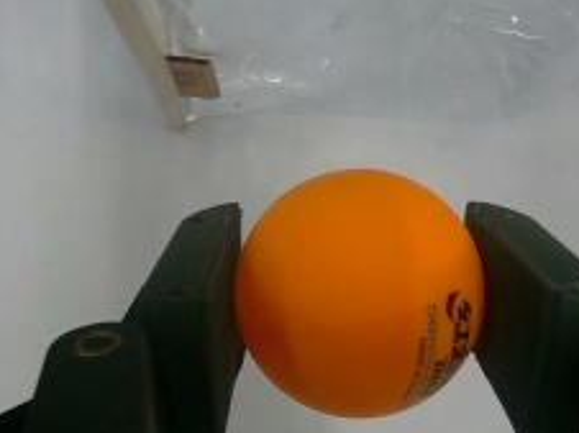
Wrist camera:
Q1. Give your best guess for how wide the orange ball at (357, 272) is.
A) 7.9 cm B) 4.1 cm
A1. B)

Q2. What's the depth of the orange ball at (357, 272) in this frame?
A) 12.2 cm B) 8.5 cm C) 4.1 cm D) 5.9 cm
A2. B)

